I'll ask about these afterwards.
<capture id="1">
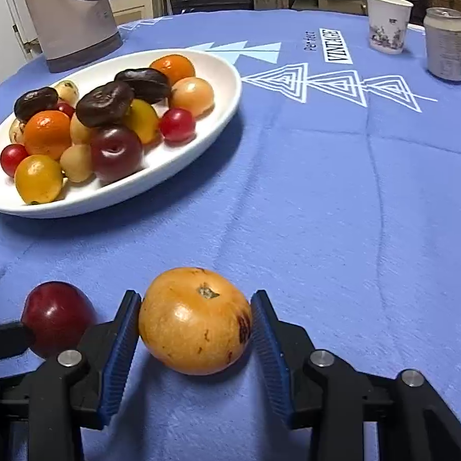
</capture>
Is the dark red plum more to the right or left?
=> left
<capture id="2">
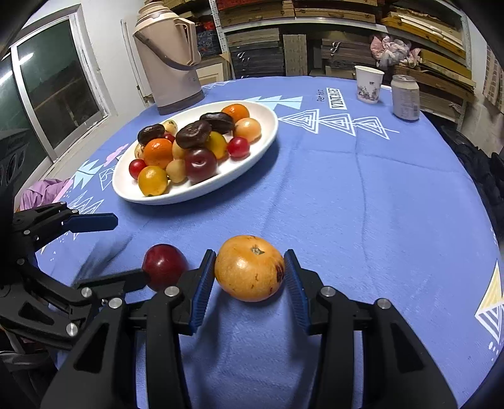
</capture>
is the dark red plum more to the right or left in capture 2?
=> left
